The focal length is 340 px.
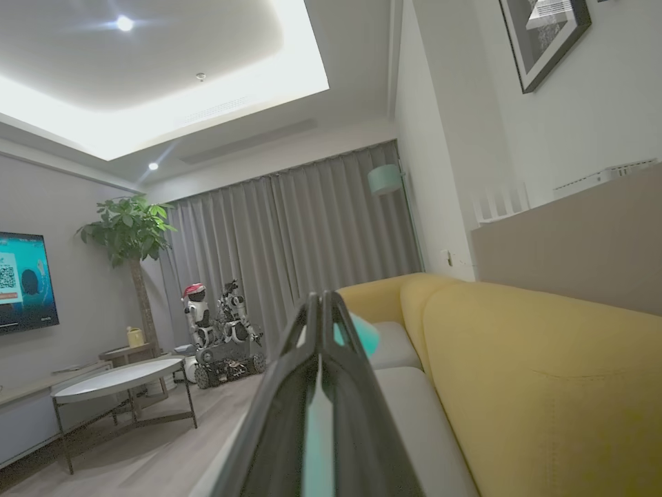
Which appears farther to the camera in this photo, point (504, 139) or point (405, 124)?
point (405, 124)

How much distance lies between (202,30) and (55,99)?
1283 mm

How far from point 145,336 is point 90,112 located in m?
1.995

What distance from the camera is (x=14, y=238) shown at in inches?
91.75

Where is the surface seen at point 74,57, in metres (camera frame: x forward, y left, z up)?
(2.153, 1.643, 1.227)

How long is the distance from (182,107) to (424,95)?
6.649 ft

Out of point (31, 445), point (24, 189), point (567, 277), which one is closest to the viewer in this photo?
point (567, 277)

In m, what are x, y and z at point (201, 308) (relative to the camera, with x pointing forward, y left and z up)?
(3.678, 1.446, -0.663)

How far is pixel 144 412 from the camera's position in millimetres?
2683

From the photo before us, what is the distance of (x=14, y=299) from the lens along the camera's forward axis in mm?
2225

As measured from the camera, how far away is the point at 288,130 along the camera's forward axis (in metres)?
3.735

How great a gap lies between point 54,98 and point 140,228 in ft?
4.164

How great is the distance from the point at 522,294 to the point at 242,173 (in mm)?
3593

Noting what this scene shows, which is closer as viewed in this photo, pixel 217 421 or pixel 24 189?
pixel 217 421

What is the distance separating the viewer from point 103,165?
346.5 centimetres

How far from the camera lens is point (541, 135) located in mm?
1382

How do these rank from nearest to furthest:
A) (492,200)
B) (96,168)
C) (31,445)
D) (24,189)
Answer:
(492,200) < (31,445) < (24,189) < (96,168)

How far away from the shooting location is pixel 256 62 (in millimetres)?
2581

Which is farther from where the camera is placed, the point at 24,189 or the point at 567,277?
the point at 24,189

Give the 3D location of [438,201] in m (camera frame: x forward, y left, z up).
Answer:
(2.222, -0.686, 0.293)

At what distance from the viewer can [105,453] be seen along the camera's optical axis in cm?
193.1

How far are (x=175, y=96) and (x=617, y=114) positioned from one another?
285.7cm

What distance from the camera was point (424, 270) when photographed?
11.637 feet
